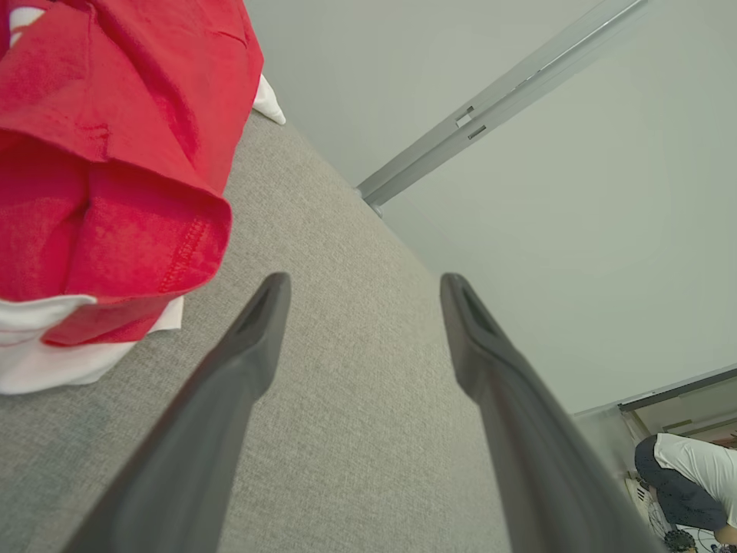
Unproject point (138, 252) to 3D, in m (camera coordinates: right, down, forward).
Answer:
(-0.091, -0.010, 0.143)

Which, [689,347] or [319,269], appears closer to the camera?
[319,269]

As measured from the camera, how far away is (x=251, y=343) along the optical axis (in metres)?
0.08

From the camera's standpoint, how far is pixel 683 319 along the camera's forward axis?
92.7cm

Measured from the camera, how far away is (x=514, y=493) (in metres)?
0.06

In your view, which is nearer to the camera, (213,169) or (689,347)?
(213,169)

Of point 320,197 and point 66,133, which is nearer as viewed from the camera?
point 66,133

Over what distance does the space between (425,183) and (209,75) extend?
1.988ft

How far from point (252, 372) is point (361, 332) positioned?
21.2 cm

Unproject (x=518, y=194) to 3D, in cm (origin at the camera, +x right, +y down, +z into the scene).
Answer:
(30.0, -16.4, 75.7)

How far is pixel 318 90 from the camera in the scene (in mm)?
642

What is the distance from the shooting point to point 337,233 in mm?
333

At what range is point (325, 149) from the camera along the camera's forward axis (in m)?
0.71

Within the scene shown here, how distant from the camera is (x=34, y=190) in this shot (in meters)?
0.13

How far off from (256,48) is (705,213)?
2.931 ft

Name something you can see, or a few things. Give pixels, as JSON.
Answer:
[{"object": "garment", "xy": [53, 153]}, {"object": "person", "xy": [715, 483]}]

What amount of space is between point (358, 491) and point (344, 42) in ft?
2.06

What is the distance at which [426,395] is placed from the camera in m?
0.32
